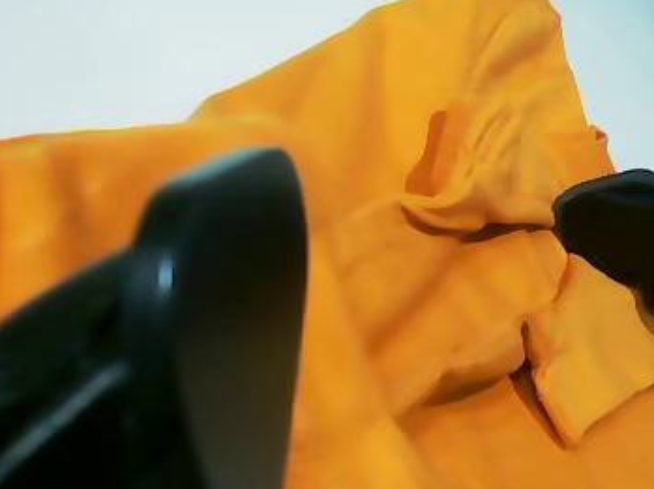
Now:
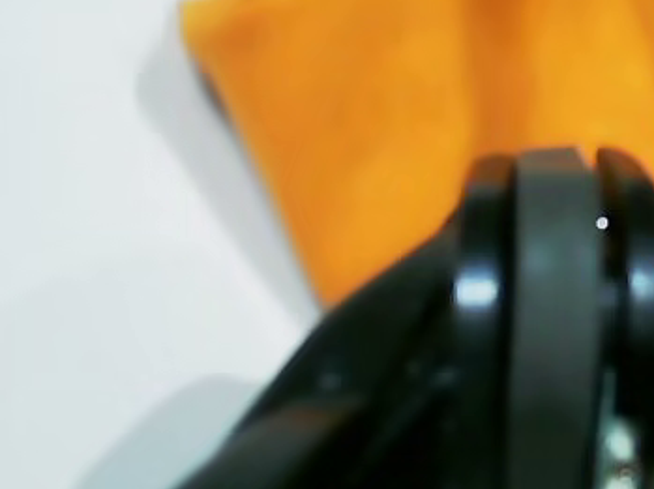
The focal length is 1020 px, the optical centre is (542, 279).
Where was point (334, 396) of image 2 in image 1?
on the gripper
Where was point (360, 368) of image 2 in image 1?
on the gripper
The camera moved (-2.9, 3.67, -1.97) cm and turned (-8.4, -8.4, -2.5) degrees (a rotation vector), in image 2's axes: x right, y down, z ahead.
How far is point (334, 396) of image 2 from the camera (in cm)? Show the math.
In image 1: it moves with the camera, so can't triangulate
Estimated depth ~ 8.5 cm
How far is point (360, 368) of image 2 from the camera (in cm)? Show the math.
In image 1: it moves with the camera, so can't triangulate
Estimated depth ~ 8.9 cm
